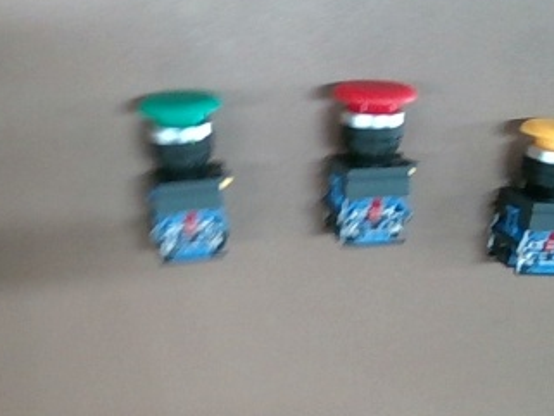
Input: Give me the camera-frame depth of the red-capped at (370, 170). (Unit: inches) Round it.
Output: 13 inches.
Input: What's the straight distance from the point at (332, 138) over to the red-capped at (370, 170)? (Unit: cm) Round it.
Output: 3 centimetres.
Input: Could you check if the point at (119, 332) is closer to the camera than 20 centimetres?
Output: No.
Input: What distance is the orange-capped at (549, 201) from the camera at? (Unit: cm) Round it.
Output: 36 centimetres.
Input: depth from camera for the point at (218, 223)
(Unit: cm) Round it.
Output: 31 centimetres.
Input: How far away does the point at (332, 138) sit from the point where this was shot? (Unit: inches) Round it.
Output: 14 inches.
